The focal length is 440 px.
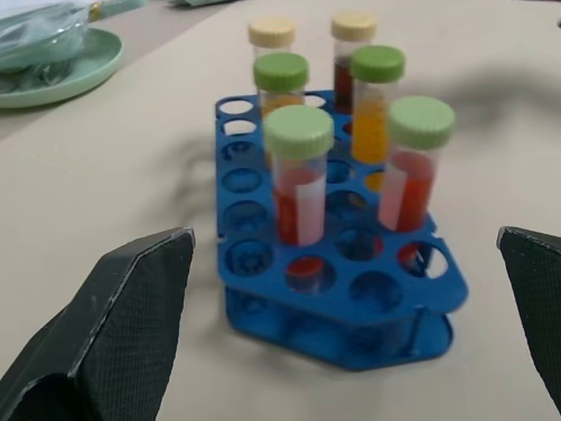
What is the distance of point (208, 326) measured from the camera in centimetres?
25.8

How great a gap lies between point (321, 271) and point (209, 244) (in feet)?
0.320

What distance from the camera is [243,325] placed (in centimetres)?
25.4

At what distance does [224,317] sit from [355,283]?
0.083 meters

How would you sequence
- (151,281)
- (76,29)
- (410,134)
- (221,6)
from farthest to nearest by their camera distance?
(221,6), (76,29), (410,134), (151,281)

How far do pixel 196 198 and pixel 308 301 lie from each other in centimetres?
15.7

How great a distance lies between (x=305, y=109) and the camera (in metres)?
0.215

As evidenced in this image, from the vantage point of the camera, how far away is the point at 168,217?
329mm

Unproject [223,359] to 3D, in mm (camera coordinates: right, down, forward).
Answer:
(-31, 81, 240)

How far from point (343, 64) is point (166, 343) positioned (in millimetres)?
284

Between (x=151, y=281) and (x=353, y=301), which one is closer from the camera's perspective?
(x=151, y=281)

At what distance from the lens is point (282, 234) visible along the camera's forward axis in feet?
0.801

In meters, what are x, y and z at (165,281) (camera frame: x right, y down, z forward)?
(-0.022, 0.014, 0.086)

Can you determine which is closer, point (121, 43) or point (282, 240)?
point (282, 240)

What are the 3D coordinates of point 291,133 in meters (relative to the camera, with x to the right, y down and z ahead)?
(0.005, -0.035, 0.201)

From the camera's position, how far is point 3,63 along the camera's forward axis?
46.9cm

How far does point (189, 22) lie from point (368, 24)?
1.424 ft

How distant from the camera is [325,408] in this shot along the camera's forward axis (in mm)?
218

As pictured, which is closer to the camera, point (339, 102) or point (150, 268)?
point (150, 268)

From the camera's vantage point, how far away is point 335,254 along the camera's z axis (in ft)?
0.781

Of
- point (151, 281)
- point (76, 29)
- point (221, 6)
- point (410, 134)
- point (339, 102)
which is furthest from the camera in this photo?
point (221, 6)

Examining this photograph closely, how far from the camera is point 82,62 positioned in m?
0.530

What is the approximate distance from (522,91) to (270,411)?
16.67 inches
